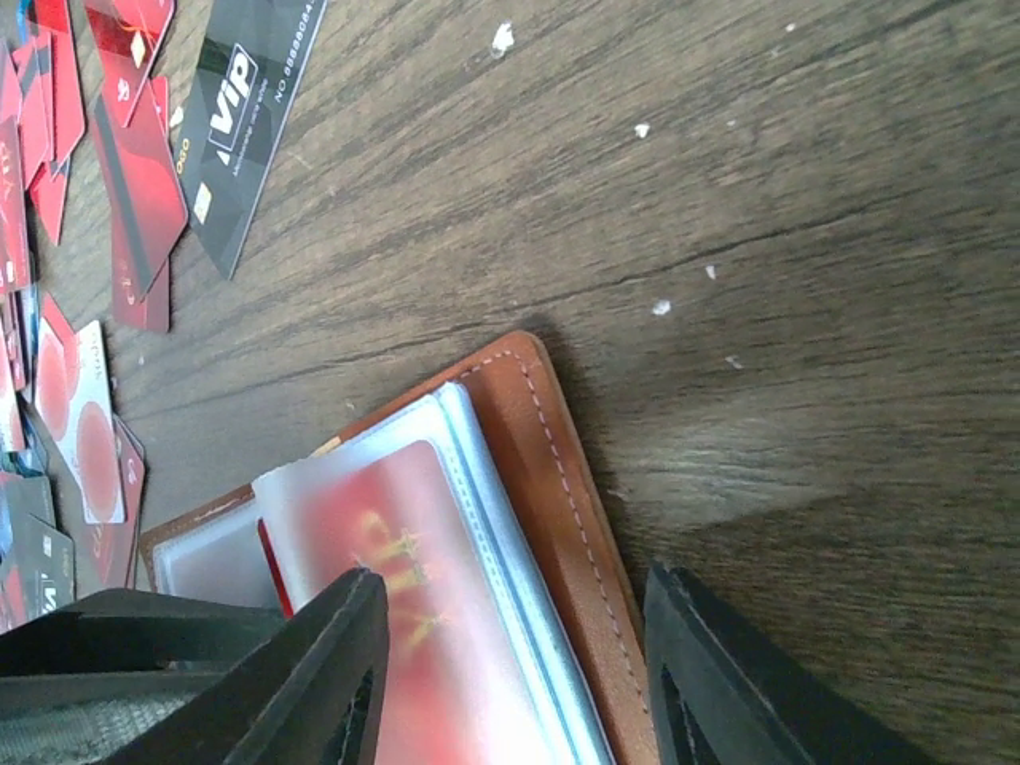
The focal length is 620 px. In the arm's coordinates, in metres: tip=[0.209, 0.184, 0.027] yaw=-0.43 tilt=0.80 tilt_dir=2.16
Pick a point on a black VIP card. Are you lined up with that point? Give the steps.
Black VIP card: pixel (257, 47)
Spot straight below the gripper: (548, 592)
Gap right in the picture ~ -0.102 m
Gap up in the picture ~ 0.120 m
Picture right, in the arm's axes = (cos(yaw), sin(yaw)) = (cos(-0.43), sin(-0.43)) = (0.909, -0.417)
Picture up, in the arm's axes = (-sin(yaw), cos(yaw)) = (0.417, 0.909)
Move = gap right * picture right + gap up * picture up = -0.102 * (0.909, -0.417) + 0.120 * (0.417, 0.909) = (-0.043, 0.152) m
Target = tip + move = (0.209, 0.184) + (-0.043, 0.152) = (0.166, 0.336) m
Distance to move = sqrt((-0.043)**2 + 0.152**2) = 0.158 m
Lined up (within 0.02 m)? 0.158 >= 0.02, so no
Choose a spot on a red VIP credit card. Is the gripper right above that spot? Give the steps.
Red VIP credit card: pixel (136, 163)
Spot straight below the gripper: (548, 592)
Gap right in the picture ~ -0.191 m
Gap up in the picture ~ 0.106 m
Picture right, in the arm's axes = (cos(yaw), sin(yaw)) = (cos(-0.43), sin(-0.43)) = (0.909, -0.417)
Picture up, in the arm's axes = (-sin(yaw), cos(yaw)) = (0.417, 0.909)
Move = gap right * picture right + gap up * picture up = -0.191 * (0.909, -0.417) + 0.106 * (0.417, 0.909) = (-0.129, 0.176) m
Target = tip + move = (0.209, 0.184) + (-0.129, 0.176) = (0.080, 0.360) m
Distance to move = sqrt((-0.129)**2 + 0.176**2) = 0.218 m
Lined up (within 0.02 m)? 0.218 >= 0.02, so no
